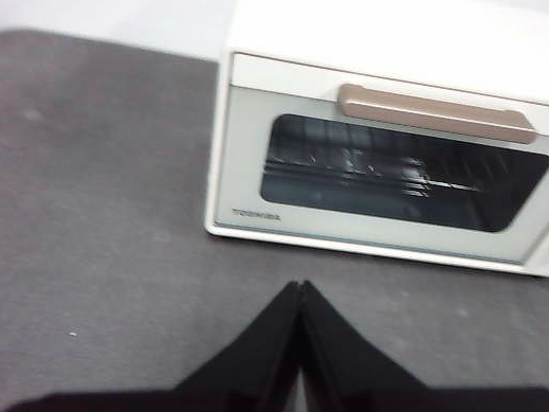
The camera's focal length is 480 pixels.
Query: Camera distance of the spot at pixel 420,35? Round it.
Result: 37 centimeters.
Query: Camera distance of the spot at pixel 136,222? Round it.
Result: 46 centimeters.
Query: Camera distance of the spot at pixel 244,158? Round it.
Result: 37 centimeters.
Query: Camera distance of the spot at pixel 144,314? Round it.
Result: 39 centimeters.
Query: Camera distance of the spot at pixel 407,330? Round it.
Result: 42 centimeters.
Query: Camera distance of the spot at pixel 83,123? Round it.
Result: 56 centimeters.
